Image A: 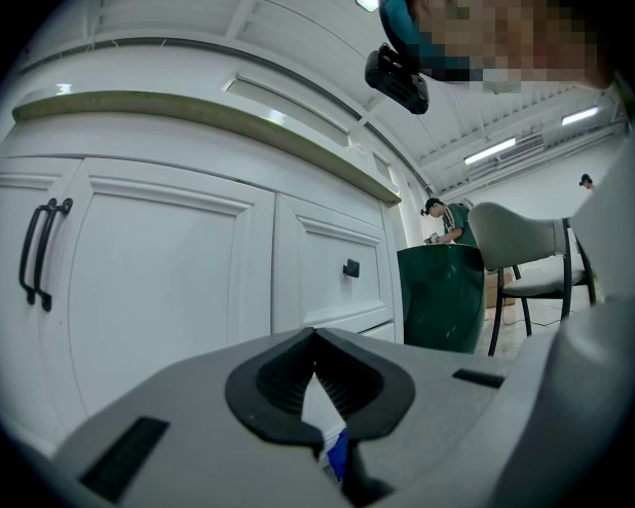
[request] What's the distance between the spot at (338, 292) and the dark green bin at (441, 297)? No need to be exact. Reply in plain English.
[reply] Straight-line distance, the spot at (338, 292) to the dark green bin at (441, 297): 76 centimeters.
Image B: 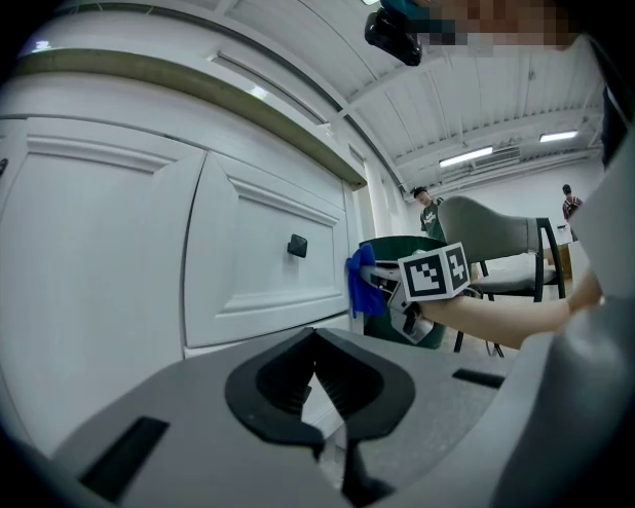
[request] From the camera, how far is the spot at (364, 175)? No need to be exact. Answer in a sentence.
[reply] The spot at (364, 175) sits 40 centimeters from the camera.
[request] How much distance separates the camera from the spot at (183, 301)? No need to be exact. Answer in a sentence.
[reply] The depth of the spot at (183, 301) is 12 centimeters.
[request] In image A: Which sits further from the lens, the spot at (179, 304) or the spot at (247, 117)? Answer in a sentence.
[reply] Comparing how far the spot at (247, 117) and the spot at (179, 304) are from the camera, the farther is the spot at (247, 117).
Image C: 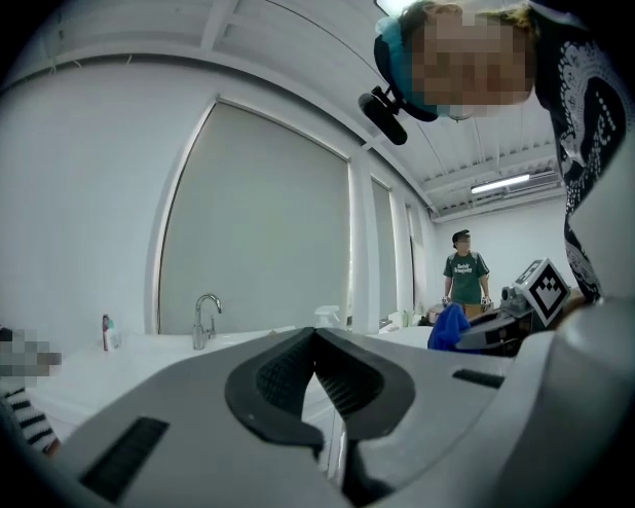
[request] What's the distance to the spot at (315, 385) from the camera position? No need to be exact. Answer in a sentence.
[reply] Looking through the camera, the spot at (315, 385) is about 37 centimeters away.
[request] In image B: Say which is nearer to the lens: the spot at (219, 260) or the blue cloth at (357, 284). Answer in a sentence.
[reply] The nearer to the camera, of the spot at (219, 260) and the blue cloth at (357, 284), is the spot at (219, 260).
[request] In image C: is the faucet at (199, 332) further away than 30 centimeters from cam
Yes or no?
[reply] Yes
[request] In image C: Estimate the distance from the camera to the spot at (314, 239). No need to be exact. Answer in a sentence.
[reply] The distance between the camera and the spot at (314, 239) comes out to 132 centimeters.
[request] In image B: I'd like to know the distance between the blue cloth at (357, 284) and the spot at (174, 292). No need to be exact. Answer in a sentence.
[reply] Taking depth into account, the blue cloth at (357, 284) and the spot at (174, 292) are 30 centimeters apart.
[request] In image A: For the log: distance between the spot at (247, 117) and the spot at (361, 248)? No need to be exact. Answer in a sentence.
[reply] The real-world distance between the spot at (247, 117) and the spot at (361, 248) is approximately 31 centimeters.
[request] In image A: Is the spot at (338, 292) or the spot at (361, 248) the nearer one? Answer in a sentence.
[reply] Between the spot at (361, 248) and the spot at (338, 292), the nearer to the camera turns out to be the spot at (338, 292).
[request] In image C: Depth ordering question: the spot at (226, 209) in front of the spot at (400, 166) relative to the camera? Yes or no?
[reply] Yes
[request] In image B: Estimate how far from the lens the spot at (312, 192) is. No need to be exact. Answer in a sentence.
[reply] The distance between the camera and the spot at (312, 192) comes out to 28 centimeters.
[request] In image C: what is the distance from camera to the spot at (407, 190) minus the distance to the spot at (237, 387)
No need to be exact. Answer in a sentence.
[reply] Relative to the camera, the spot at (407, 190) is deeper than the spot at (237, 387) by 247 centimeters.
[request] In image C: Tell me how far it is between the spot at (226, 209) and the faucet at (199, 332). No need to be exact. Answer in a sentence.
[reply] The direct distance between the spot at (226, 209) and the faucet at (199, 332) works out to 74 centimeters.
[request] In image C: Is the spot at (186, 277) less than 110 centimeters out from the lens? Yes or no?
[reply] Yes
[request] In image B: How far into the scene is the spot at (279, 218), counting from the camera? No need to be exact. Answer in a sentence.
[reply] The range from the camera to the spot at (279, 218) is 22 centimeters.
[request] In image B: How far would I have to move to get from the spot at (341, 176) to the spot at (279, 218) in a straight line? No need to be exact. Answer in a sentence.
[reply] The distance separating the spot at (341, 176) and the spot at (279, 218) is roughly 24 centimeters.
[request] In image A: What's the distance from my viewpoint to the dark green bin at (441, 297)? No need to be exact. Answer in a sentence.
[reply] From where the picture was taken, the dark green bin at (441, 297) is about 67 centimeters away.
